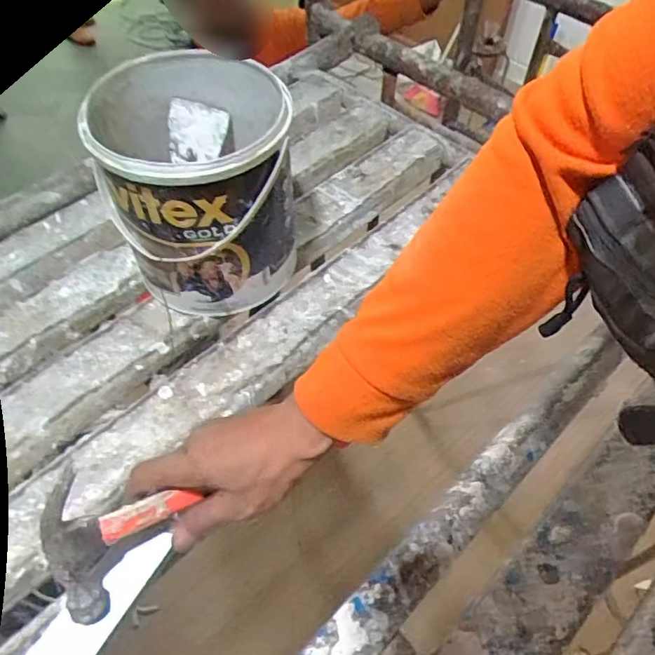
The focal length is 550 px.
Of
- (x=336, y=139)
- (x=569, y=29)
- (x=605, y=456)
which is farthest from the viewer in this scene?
(x=569, y=29)

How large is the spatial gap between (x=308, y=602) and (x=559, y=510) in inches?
75.88

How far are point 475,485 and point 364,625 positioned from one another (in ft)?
0.482

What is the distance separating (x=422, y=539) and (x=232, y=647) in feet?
6.289

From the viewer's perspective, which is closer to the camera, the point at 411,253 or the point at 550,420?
the point at 411,253

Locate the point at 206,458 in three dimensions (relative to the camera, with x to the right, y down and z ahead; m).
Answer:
(-0.086, 0.093, 0.395)

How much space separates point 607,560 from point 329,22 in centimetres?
99.8

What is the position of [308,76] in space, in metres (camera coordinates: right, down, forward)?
(-0.031, -0.402, 0.889)

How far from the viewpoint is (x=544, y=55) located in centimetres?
119.5

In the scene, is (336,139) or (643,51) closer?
(643,51)

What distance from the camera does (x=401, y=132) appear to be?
0.790 meters

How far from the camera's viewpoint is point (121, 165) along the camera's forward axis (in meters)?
0.444

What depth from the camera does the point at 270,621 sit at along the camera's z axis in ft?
6.834

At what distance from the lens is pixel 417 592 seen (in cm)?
42.6

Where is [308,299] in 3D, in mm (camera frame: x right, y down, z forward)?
(-21, -31, 605)

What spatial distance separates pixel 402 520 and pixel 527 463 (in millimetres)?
1816

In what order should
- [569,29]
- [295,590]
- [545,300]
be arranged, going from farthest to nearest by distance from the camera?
1. [295,590]
2. [569,29]
3. [545,300]

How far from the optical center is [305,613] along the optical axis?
2.144 metres

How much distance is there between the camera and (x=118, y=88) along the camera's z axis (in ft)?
1.735

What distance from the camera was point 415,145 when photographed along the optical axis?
76.5 centimetres

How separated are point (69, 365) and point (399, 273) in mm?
372

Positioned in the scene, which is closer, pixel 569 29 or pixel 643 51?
pixel 643 51

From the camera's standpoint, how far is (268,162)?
46.4 centimetres
